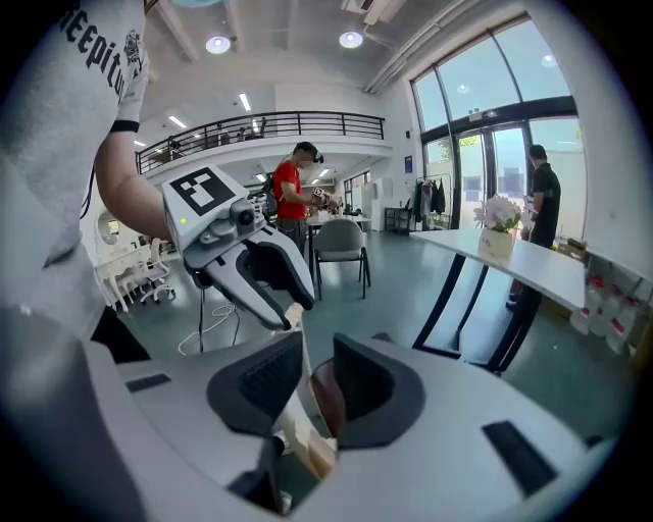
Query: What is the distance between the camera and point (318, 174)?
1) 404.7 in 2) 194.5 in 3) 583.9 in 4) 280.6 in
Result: 2
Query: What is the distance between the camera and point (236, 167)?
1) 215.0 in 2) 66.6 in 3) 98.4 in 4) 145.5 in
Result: 4
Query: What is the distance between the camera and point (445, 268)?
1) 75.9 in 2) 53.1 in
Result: 1
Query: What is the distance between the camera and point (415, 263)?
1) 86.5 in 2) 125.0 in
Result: 1
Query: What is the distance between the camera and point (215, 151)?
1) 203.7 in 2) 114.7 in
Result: 2
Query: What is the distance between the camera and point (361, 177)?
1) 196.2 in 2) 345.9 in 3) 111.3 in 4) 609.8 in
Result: 1
